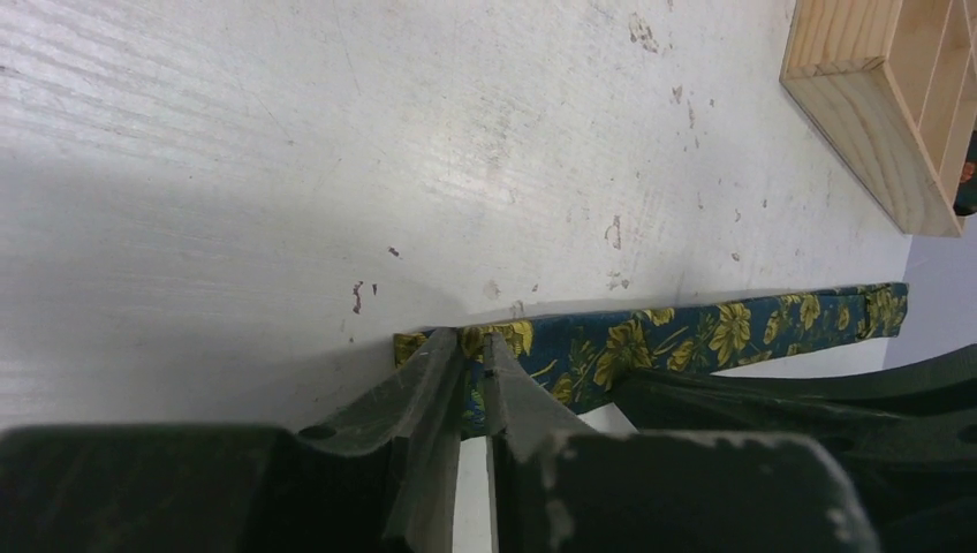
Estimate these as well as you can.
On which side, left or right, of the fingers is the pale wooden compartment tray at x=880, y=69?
right

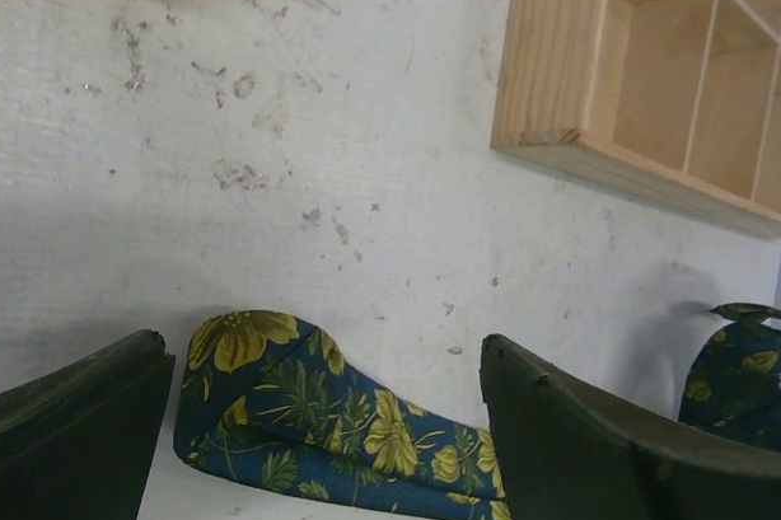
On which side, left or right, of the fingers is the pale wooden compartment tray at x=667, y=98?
right

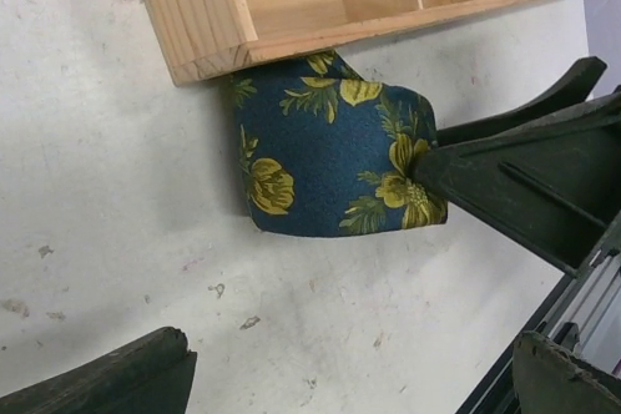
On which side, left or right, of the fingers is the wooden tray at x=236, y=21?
left

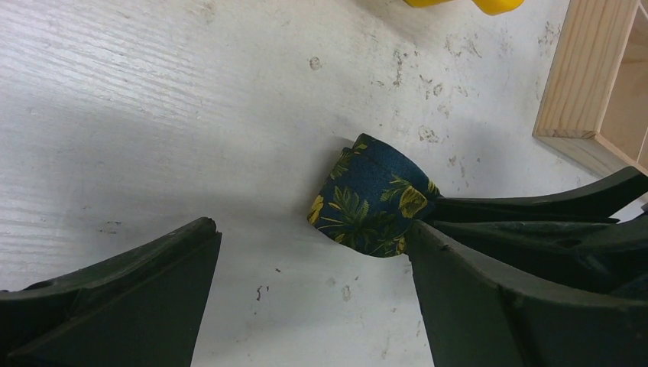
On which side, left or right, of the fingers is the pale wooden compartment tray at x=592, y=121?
right

